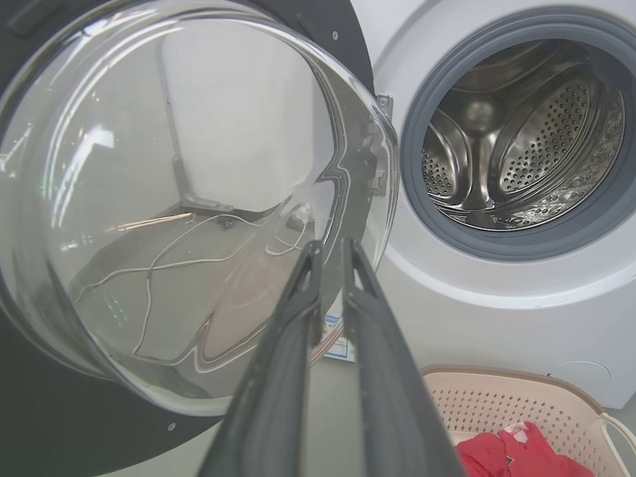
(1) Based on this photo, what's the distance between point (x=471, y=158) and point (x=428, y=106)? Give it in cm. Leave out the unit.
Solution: 43.8
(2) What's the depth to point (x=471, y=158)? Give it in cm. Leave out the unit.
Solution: 79.6
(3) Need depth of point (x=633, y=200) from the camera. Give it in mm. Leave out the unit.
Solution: 408
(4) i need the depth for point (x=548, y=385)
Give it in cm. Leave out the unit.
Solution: 49.9
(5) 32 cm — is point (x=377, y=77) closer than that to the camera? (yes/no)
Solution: no
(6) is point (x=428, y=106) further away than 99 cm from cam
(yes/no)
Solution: no
